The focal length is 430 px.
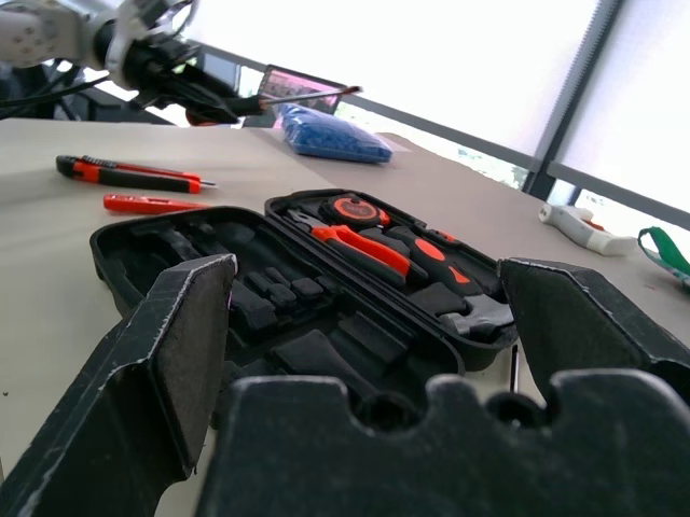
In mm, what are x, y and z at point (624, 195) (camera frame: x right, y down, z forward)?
(536, -114, 792)

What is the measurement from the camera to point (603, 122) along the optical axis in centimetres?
80.4

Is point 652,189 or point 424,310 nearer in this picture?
point 424,310

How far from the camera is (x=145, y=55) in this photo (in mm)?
397

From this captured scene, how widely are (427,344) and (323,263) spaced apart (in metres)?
0.101

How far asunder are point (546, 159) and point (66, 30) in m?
0.836

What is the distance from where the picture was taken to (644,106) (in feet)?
2.487

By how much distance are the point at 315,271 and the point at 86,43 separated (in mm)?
318

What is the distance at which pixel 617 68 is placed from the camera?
776 mm

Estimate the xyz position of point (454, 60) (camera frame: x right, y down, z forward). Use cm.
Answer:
(25.8, -44.0, 95.2)

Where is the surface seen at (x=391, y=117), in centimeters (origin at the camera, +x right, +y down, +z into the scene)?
(13.2, -35.0, 107.3)

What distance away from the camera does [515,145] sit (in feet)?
2.949

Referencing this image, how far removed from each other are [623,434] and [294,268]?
29.3 cm

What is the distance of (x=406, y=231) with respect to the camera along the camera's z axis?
16.58 inches

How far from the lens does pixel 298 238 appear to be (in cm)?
35.5

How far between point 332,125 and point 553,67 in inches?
19.05

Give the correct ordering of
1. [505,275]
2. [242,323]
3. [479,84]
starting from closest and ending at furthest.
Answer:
[505,275] < [242,323] < [479,84]

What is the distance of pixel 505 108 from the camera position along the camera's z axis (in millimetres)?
899

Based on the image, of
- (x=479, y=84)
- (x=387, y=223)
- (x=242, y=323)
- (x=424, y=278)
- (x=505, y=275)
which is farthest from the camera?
(x=479, y=84)

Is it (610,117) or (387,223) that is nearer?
(387,223)

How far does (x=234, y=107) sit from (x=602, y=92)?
715 millimetres

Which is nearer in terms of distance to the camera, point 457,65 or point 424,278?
point 424,278

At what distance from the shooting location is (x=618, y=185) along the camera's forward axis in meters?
0.804
